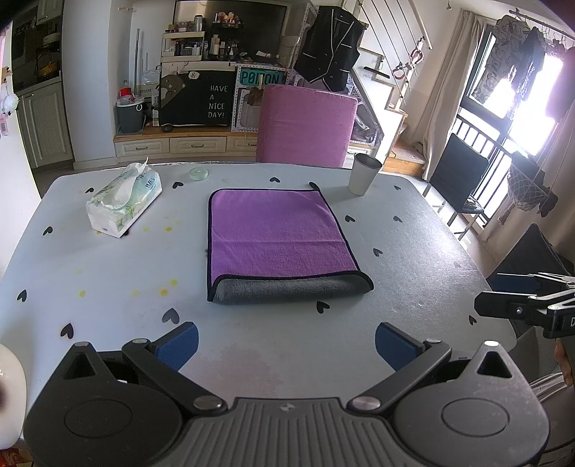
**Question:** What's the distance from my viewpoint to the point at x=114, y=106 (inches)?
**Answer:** 62.7 inches

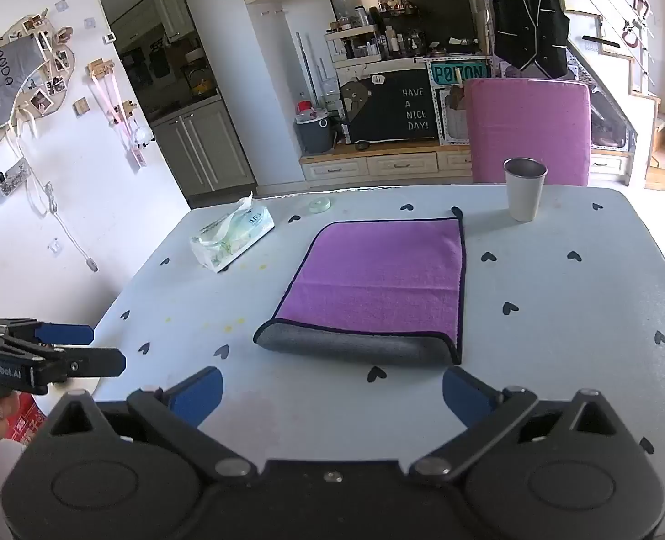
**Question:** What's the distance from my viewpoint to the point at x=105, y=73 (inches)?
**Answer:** 37.5 inches

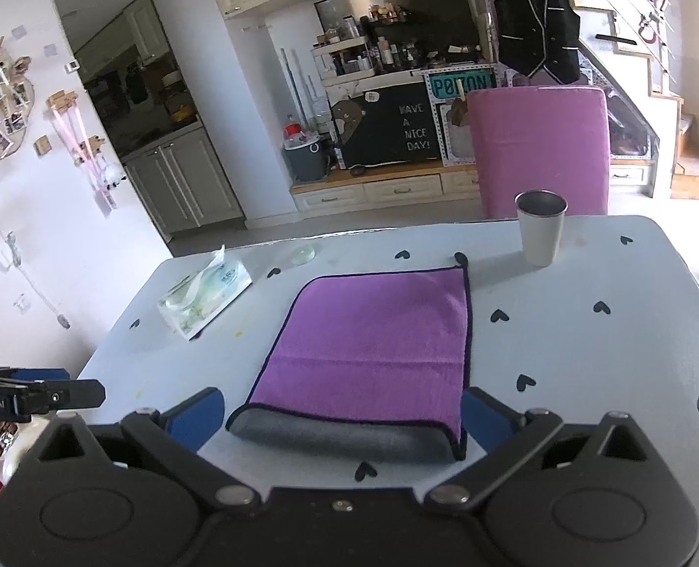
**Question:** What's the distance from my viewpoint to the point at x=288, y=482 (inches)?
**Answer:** 14.9 inches

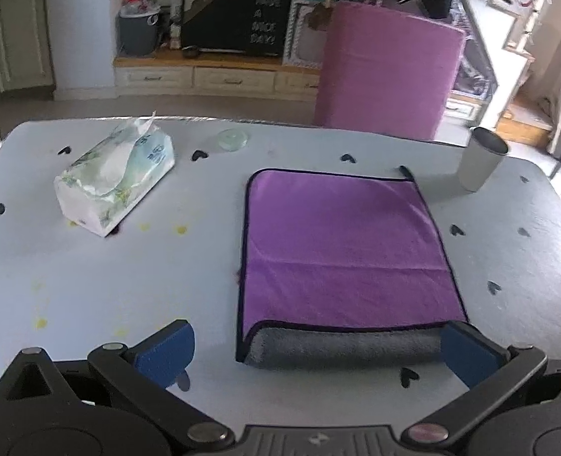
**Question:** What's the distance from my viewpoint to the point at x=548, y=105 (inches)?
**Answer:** 96.9 inches

